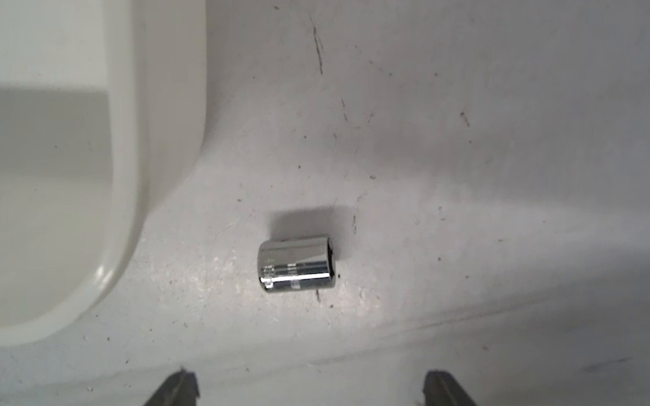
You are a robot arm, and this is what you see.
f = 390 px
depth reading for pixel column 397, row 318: 15.3 cm
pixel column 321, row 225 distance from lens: 14.4 cm
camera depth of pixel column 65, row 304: 8.3 cm
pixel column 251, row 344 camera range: 16.6 cm
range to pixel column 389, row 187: 13.6 cm
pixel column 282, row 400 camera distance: 17.3 cm
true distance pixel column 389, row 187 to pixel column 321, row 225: 2.8 cm
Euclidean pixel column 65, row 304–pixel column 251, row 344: 9.3 cm
